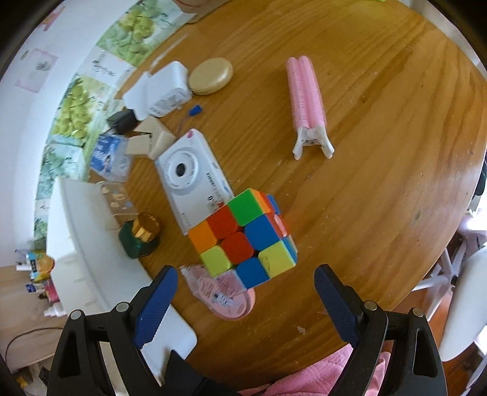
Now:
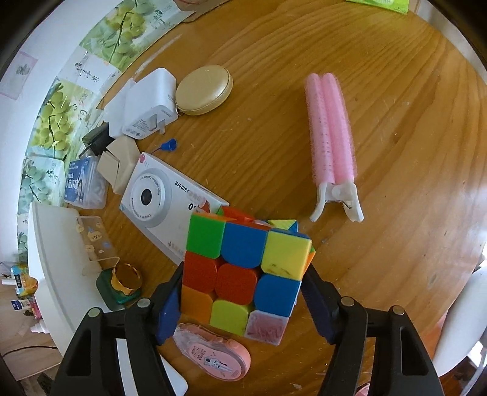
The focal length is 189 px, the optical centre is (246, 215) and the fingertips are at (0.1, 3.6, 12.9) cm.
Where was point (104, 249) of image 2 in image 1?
[127, 206]
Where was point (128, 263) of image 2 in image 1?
[148, 214]
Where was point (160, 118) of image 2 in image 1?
[177, 98]
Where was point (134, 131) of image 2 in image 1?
[156, 109]
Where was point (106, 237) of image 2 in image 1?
[128, 199]
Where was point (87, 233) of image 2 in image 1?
[112, 194]
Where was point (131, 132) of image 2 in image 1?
[153, 111]
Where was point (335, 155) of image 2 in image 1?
[308, 109]
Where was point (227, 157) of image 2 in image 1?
[231, 121]
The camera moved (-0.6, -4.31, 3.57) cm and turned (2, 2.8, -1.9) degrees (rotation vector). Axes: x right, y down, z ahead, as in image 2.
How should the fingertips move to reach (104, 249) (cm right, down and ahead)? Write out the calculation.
In image 1: (127, 206)
Lens distortion: too large to triangulate
Depth ≈ 15.2 cm
Right of the camera ≈ -14.6 cm
Down from the camera ≈ 3.5 cm
From the fingertips = (right, down, depth) − fingertips = (-14.6, 3.5, 15.2) − (0.1, 3.6, 12.9) = (-14.7, -0.1, 2.3) cm
Between the fingers? no
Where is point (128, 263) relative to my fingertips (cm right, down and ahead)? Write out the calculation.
In image 1: (148, 214)
Lens distortion: too large to triangulate
Depth ≈ 16.3 cm
Right of the camera ≈ -12.2 cm
Down from the camera ≈ 5.0 cm
From the fingertips = (right, down, depth) − fingertips = (-12.2, 5.0, 16.3) − (0.1, 3.6, 12.9) = (-12.3, 1.4, 3.4) cm
Between the fingers? no
